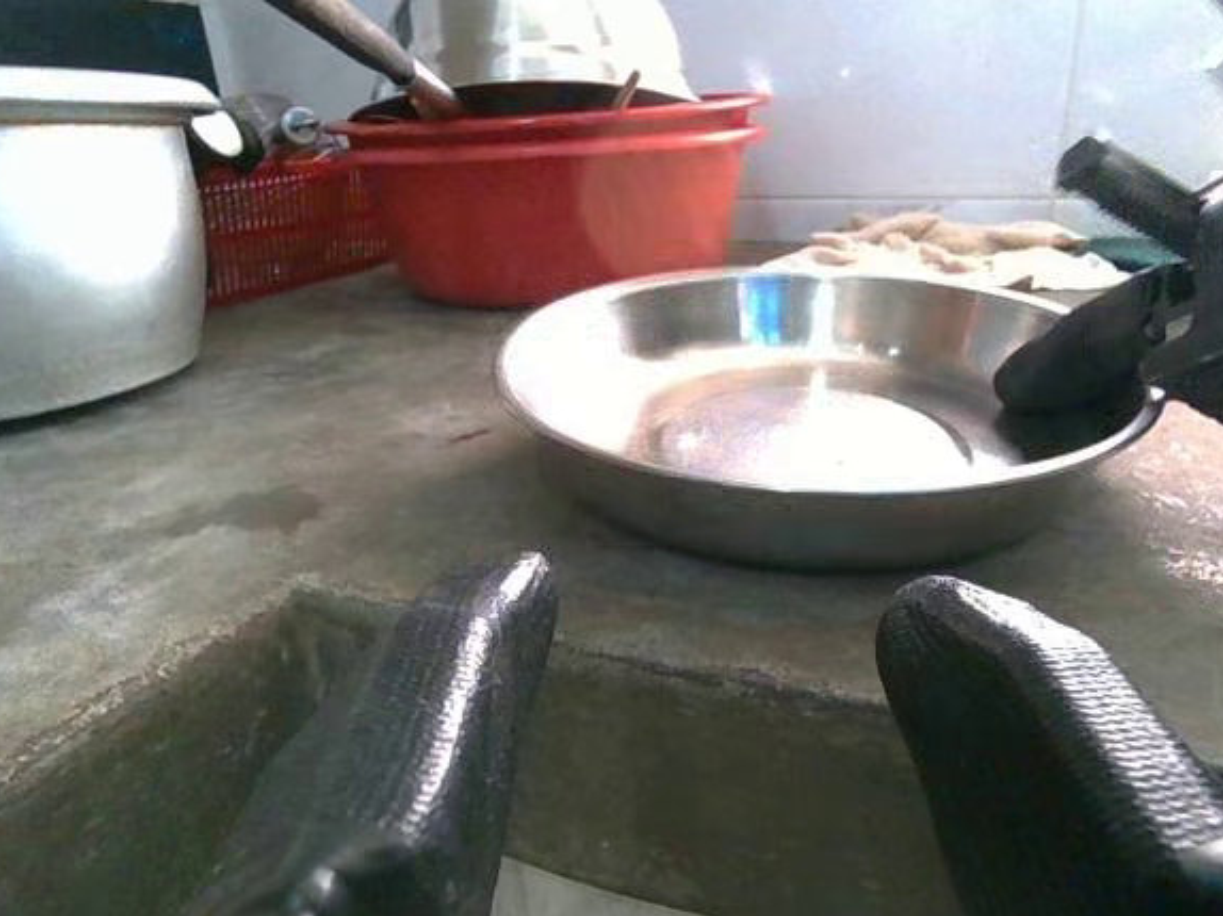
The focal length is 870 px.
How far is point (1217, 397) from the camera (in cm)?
21.1
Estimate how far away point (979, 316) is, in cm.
31.2
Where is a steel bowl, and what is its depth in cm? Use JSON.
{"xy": [793, 420], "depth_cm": 29.4}
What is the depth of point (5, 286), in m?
0.307
